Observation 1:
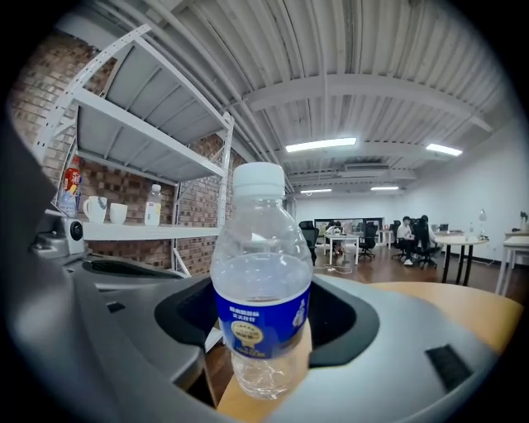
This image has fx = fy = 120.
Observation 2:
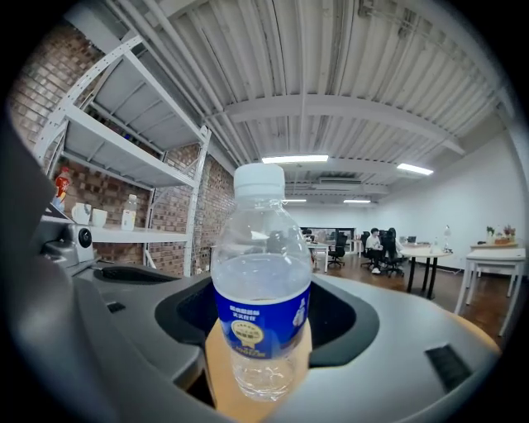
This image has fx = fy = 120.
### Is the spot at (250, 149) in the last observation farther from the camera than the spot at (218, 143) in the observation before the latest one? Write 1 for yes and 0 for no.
1

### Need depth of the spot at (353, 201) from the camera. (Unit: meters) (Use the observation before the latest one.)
3.90 meters.

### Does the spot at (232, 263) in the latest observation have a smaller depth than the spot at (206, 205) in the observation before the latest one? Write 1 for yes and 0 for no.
1

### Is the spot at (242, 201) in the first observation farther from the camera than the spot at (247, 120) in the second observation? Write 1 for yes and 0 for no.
0

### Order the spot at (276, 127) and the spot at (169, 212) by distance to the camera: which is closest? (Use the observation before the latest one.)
The spot at (169, 212).

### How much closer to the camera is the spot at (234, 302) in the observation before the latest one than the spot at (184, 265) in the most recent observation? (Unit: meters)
0.72 meters.

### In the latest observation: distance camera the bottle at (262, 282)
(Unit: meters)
0.08 meters.

